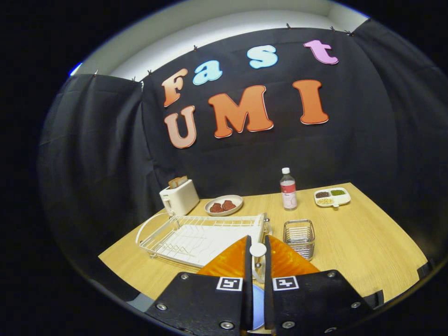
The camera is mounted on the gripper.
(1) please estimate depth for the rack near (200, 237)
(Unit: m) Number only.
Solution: 0.482
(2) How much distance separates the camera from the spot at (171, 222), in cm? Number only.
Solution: 54.5
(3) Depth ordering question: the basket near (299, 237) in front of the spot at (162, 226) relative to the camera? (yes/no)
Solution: Yes
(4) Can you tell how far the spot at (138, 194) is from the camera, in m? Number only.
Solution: 0.992
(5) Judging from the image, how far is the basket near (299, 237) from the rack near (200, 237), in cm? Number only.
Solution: 32.9
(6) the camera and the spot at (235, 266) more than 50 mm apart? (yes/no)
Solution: Yes
